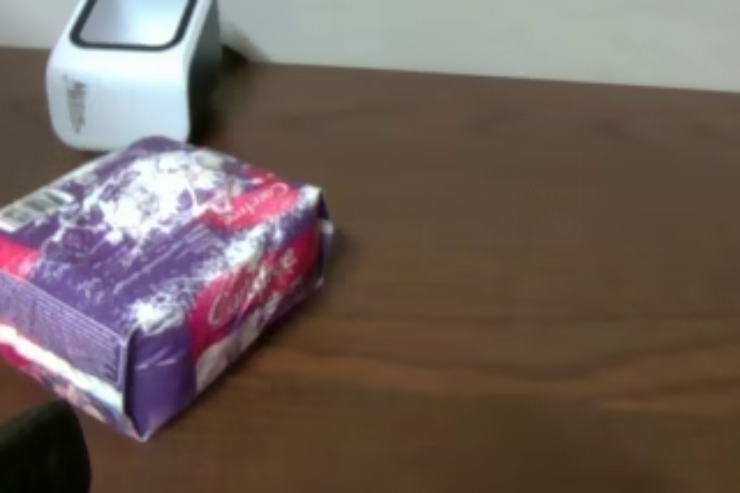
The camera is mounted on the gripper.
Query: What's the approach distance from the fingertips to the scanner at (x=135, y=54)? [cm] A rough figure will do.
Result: approx. 38 centimetres
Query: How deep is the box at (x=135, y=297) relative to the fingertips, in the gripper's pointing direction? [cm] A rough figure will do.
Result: approx. 16 centimetres
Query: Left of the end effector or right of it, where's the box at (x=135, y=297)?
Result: left
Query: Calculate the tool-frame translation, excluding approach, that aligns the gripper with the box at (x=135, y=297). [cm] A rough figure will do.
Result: 12 centimetres to the left and 8 centimetres down
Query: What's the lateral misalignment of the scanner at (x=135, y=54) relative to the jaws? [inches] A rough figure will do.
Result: 8 inches to the left
